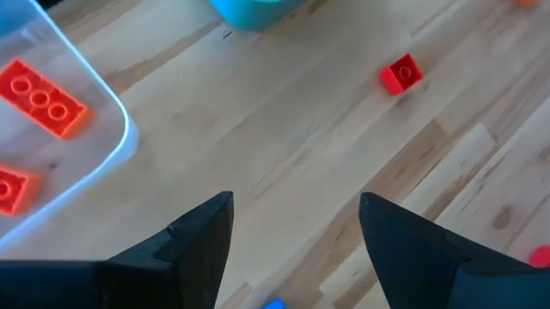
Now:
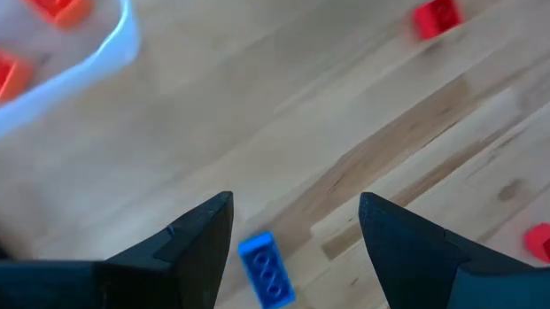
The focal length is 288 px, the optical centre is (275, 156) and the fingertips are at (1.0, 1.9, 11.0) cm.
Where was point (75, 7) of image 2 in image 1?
[79, 120]
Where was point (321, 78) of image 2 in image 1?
[306, 142]
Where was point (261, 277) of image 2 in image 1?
out of view
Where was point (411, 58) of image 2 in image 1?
[386, 112]
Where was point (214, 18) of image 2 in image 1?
[203, 105]
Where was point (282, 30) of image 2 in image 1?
[264, 106]
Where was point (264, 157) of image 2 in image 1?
[265, 223]
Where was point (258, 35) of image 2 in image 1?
[243, 114]
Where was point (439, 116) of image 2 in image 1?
[422, 158]
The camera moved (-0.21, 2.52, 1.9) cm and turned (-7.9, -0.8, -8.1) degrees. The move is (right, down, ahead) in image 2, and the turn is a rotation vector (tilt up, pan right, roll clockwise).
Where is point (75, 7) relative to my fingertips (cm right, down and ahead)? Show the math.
In image 1: (79, 120)
Lens distortion: small
With the camera's turn undone = (79, 120) rotated by (7.9, 0.8, 8.1) degrees = (88, 51)
Shift in y = 51 - 7 = 44 px
Pixels from centre = 51 - 156 = -105 px
Depth = (focal length * move down - pixels from centre * move ahead) / shift = (288 * 2.52 - (-105) * 1.9) / 44 = (725.76 - (-199.5)) / 44 = 925.26 / 44 = 21.0 cm
Right of the camera: about -14.8 cm
Down from the camera: about -11.1 cm
From the fingertips = (right, down, depth) - fingertips = (-14.8, -11.1, 21.0) - (1.0, 1.9, 11.0) = (-15.8, -13.0, 10.0) cm
Would closing now pinch that exact spot? no
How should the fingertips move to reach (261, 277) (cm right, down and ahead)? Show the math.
In image 1: out of view, so can't triangulate
Estimated depth: about 25.2 cm
Right of the camera = (x - centre x) * depth / focal length = (261 - 275) * 25.2 / 288 = -1.2 cm
Down from the camera = (y - centre y) * depth / focal length = (277 - 156) * 25.2 / 288 = 10.6 cm
From the fingertips = (right, down, depth) - fingertips = (-1.2, 10.6, 25.2) - (1.0, 1.9, 11.0) = (-2.2, 8.7, 14.2) cm
Would closing now pinch that exact spot? no
